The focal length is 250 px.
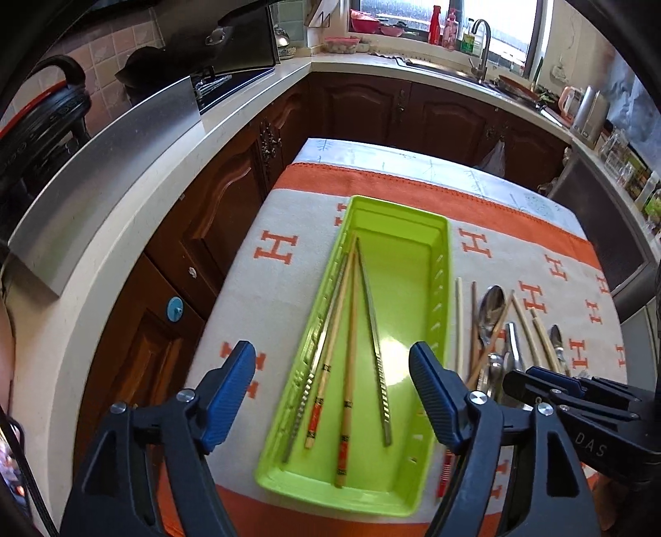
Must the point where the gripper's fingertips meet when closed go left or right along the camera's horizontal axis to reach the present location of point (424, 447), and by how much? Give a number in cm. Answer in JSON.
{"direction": "right", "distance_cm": 7.2}

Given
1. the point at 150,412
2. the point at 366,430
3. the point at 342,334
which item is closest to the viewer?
the point at 150,412

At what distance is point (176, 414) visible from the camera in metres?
0.063

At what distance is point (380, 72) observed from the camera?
2.038 feet

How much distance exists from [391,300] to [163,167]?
31.8 cm

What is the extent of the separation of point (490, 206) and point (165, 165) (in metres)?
0.495

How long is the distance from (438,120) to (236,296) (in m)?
0.905

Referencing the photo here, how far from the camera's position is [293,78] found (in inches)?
20.60

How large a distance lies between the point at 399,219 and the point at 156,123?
35.1cm

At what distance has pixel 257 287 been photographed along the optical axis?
10.58 inches

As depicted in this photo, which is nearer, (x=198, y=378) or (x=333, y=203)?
(x=198, y=378)

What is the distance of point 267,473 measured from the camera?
0.147m

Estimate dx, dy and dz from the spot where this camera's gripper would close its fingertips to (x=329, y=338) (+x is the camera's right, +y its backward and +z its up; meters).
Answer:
(0.000, -0.105, -0.019)

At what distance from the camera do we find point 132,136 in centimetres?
20.4

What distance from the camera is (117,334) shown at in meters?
0.213

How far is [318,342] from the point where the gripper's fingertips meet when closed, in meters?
0.103

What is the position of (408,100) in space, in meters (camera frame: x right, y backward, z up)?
(0.277, -0.692, 0.626)

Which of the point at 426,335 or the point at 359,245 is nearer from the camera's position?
the point at 426,335

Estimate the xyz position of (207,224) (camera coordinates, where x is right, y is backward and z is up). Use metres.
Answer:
(-0.205, -0.388, 0.095)

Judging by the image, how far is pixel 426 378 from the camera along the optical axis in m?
0.093

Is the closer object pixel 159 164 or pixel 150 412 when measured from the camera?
pixel 150 412

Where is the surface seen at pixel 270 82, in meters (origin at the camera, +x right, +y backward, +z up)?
(-0.138, -0.450, 0.465)

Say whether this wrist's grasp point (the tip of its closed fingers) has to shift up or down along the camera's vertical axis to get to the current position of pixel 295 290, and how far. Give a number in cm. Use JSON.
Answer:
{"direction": "up", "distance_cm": 2.5}

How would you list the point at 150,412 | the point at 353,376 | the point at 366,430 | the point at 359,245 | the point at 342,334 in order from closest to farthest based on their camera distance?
the point at 150,412 → the point at 366,430 → the point at 353,376 → the point at 342,334 → the point at 359,245

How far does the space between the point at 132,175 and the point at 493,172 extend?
1.103 m

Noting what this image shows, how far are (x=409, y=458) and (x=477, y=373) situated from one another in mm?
110

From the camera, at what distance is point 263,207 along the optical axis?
33.7cm
